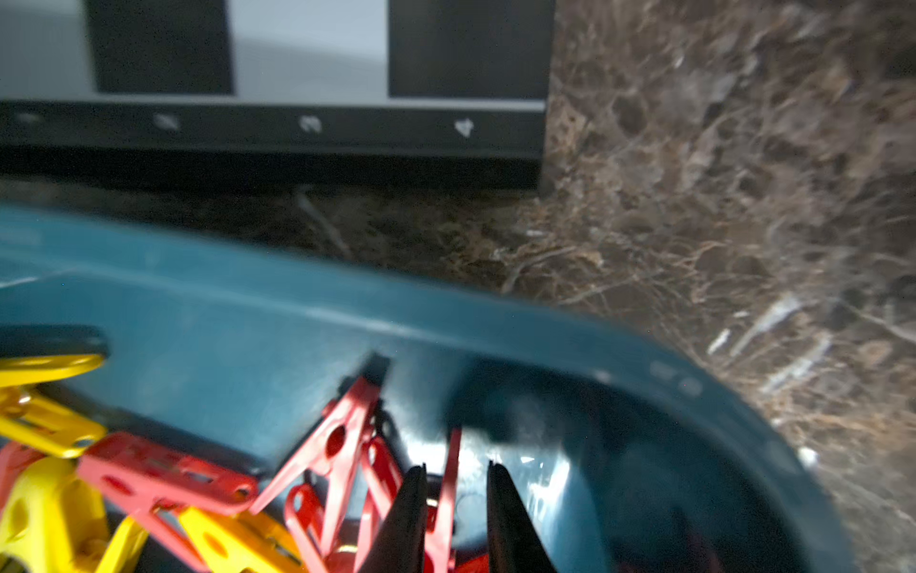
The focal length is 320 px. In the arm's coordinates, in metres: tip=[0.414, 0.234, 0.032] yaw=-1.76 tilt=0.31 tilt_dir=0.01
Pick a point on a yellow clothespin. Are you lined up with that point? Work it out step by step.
Yellow clothespin: pixel (240, 544)
Spot straight below the gripper: (455, 470)
Error right in the image ~ -0.072 m
Error up in the image ~ -0.029 m
Image right, in the arm's axes = (cos(yaw), sin(yaw)) = (cos(-1.76), sin(-1.76)) = (-0.188, -0.982)
Image up, in the arm's axes = (-sin(yaw), cos(yaw)) = (0.982, -0.188)
Move = error right * image right + error up * image up = -0.072 * (-0.188, -0.982) + (-0.029) * (0.982, -0.188) = (-0.015, 0.076) m
Target = tip + move = (0.414, 0.234) + (-0.015, 0.076) = (0.399, 0.310) m
Length of the move = sqrt((-0.015)**2 + 0.076**2) = 0.077 m
Lined up (within 0.02 m)? 0.077 >= 0.02, so no
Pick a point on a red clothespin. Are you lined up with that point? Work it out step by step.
Red clothespin: pixel (148, 478)
Spot straight below the gripper: (455, 470)
Error right in the image ~ -0.100 m
Error up in the image ~ -0.007 m
Image right, in the arm's axes = (cos(yaw), sin(yaw)) = (cos(-1.76), sin(-1.76)) = (-0.188, -0.982)
Image up, in the arm's axes = (-sin(yaw), cos(yaw)) = (0.982, -0.188)
Move = error right * image right + error up * image up = -0.100 * (-0.188, -0.982) + (-0.007) * (0.982, -0.188) = (0.012, 0.100) m
Target = tip + move = (0.414, 0.234) + (0.012, 0.100) = (0.426, 0.334) m
Length of the move = sqrt(0.012**2 + 0.100**2) = 0.101 m
Lined up (within 0.02 m)? 0.101 >= 0.02, so no
